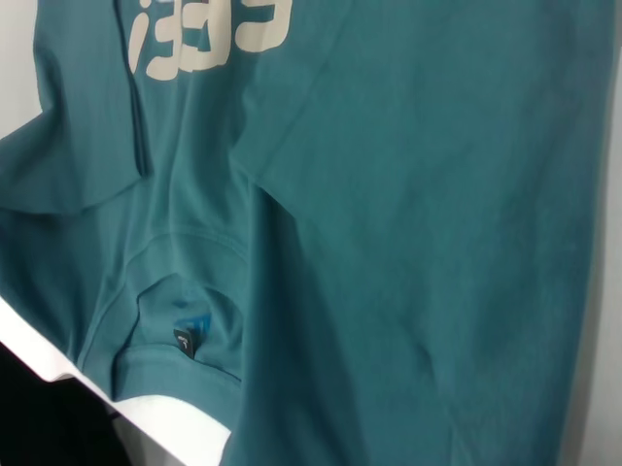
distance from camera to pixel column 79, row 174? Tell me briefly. Its depth is about 418 mm.
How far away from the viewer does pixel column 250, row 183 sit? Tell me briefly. Around 285 mm.
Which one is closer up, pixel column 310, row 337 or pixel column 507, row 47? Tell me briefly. Pretty sure it's pixel column 507, row 47.
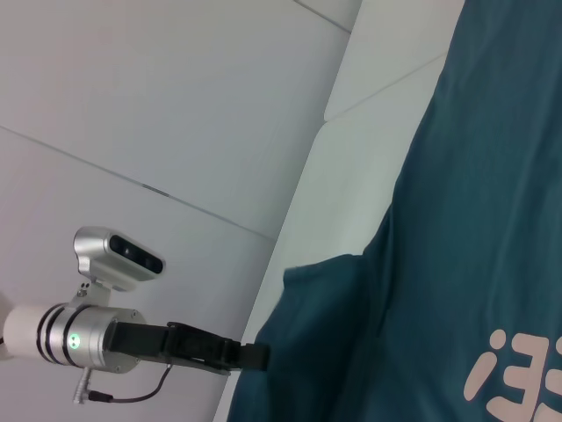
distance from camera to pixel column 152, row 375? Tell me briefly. Its depth is about 815 mm.
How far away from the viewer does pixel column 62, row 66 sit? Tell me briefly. Around 807 mm.
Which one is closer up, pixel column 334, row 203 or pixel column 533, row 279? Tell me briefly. Pretty sure it's pixel column 533, row 279.
